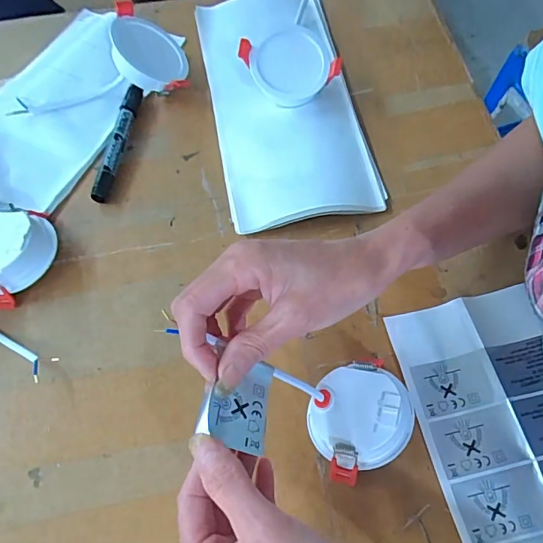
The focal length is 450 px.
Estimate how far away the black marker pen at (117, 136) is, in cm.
41.8
